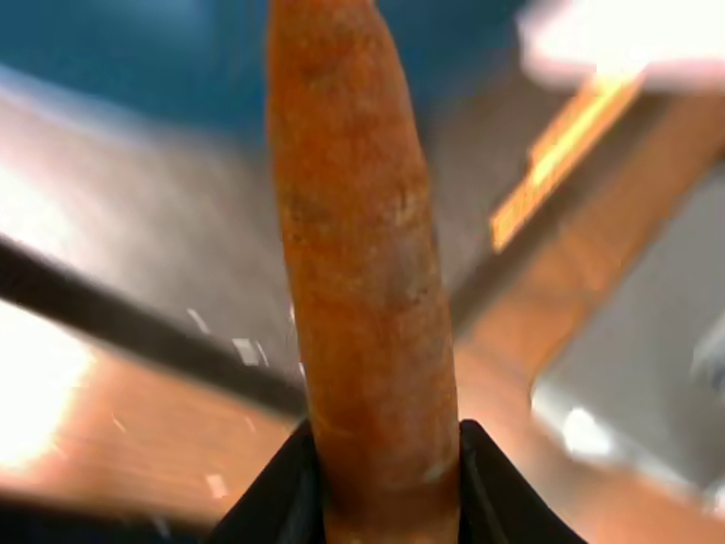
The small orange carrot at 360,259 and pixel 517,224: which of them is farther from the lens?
Pixel 517,224.
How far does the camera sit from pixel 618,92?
0.211 metres.
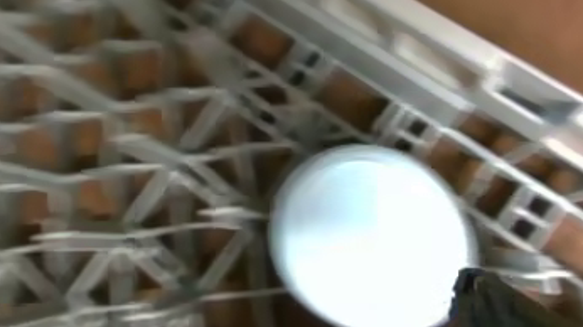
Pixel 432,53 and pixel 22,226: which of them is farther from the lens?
Pixel 22,226.
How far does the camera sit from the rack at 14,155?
0.315 metres.
